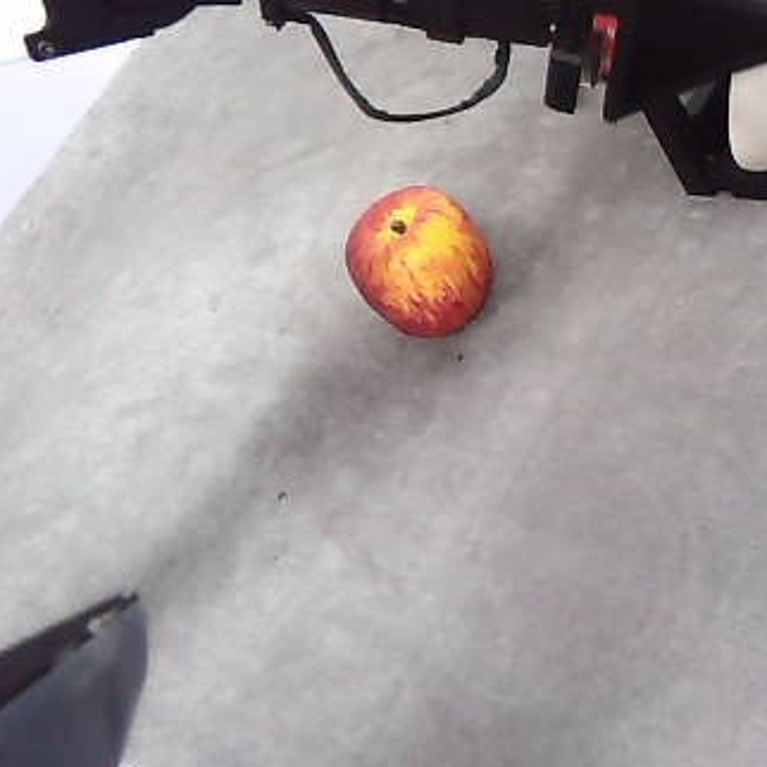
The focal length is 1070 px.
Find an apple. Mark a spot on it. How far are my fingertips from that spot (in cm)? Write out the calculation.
Where the fingertips would meet: at (539, 623), depth ~ 13.4 cm
Apple: at (418, 253), depth ~ 53.2 cm
Ahead = object depth - fingertip depth = 53.2 - 13.4 = 39.8 cm
Right of the fingertips ~ -6.1 cm
Down from the fingertips ~ -10.7 cm
Total distance = sqrt(ahead**2 + right**2 + down**2) = sqrt(39.8**2 + (-6.1)**2 + (-10.7)**2) = 41.7 cm
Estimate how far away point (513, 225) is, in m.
0.597
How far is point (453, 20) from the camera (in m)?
0.366
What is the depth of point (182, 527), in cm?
59.8
